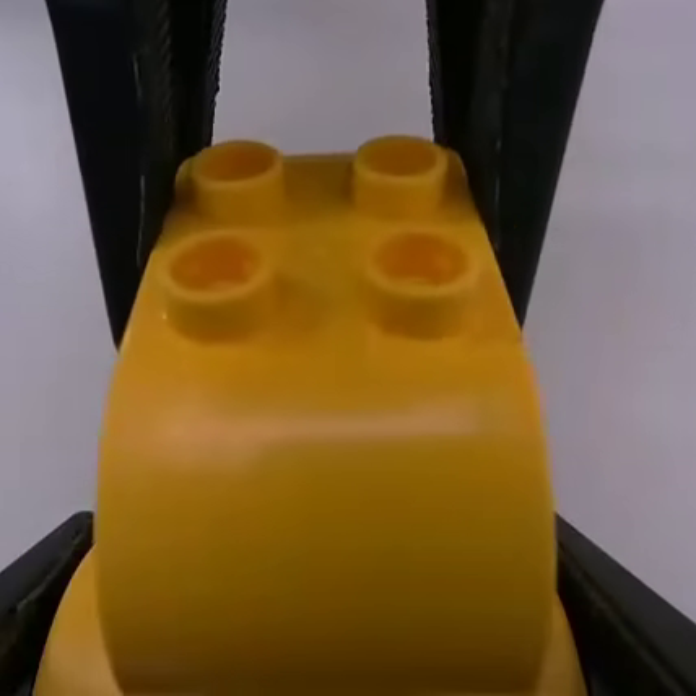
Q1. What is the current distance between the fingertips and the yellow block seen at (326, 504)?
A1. Around 5.1 cm to the yellow block seen at (326, 504).

